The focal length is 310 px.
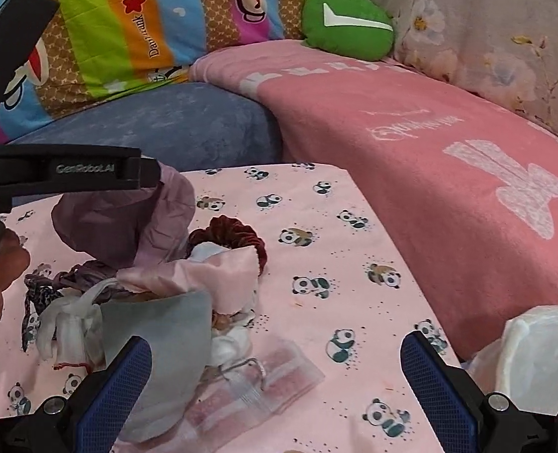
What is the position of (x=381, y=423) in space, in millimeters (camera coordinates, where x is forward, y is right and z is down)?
(183, 75, 141)

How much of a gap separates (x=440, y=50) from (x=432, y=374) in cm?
112.0

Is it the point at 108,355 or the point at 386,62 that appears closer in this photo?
the point at 108,355

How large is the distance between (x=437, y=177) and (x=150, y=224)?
0.352 meters

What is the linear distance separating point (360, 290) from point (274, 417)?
142mm

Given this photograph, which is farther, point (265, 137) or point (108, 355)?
point (265, 137)

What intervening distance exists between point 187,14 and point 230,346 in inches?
36.11

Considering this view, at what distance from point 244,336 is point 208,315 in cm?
3.7

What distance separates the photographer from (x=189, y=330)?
186mm

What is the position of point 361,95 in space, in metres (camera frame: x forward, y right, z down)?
(0.603, 0.172, -0.280)

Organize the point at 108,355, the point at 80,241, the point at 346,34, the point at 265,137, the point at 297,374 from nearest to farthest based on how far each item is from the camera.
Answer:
the point at 108,355
the point at 297,374
the point at 80,241
the point at 265,137
the point at 346,34

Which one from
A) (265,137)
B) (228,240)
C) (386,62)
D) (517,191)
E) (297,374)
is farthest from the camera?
(386,62)

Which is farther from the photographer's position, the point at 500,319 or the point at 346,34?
the point at 346,34

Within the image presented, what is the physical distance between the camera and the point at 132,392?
3.41 inches

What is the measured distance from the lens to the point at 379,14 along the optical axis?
0.936 m

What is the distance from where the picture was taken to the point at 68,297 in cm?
20.8

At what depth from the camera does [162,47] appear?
76.5cm

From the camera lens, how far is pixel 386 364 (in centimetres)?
22.2

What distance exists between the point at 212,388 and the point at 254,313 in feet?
0.239

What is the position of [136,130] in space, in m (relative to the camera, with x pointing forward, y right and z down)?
(0.604, -0.308, -0.215)

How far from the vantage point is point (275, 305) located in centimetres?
26.6

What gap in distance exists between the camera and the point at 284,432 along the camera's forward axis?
0.593ft

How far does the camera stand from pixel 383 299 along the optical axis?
271 mm
